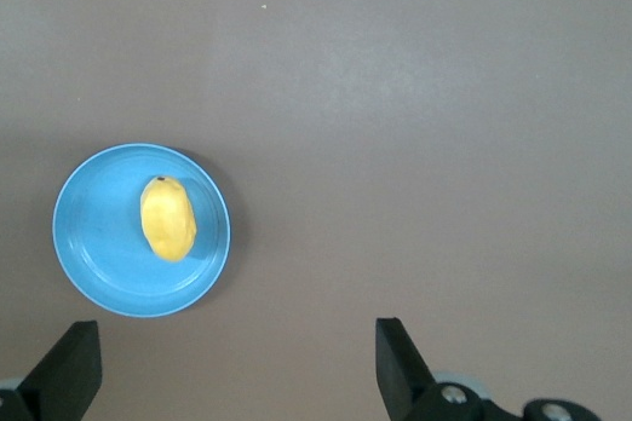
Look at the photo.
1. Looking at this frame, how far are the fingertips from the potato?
around 12.8 inches
